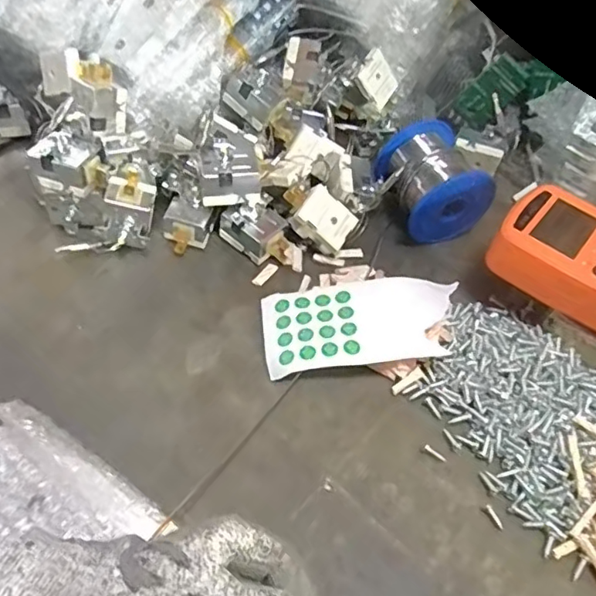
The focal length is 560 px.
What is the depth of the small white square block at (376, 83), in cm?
42.9
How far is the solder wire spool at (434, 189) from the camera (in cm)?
40.8
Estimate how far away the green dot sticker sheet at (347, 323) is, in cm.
34.5
